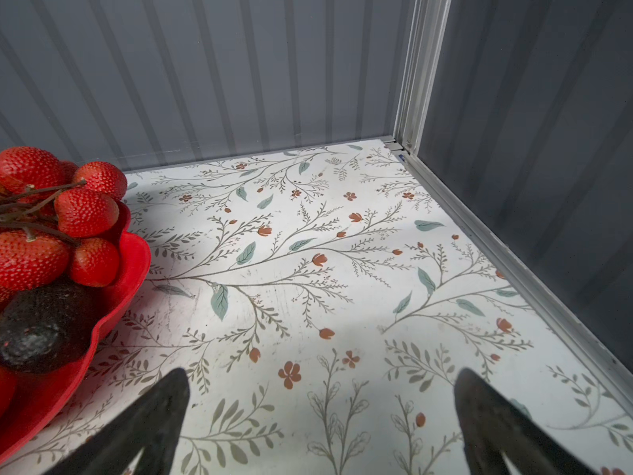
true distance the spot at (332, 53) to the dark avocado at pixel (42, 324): 16.9 inches
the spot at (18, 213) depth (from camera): 7.5 inches
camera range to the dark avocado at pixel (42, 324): 7.0 inches
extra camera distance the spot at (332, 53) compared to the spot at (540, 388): 8.3 inches
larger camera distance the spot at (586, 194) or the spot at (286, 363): the spot at (586, 194)
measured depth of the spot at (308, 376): 7.6 inches
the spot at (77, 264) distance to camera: 8.1 inches
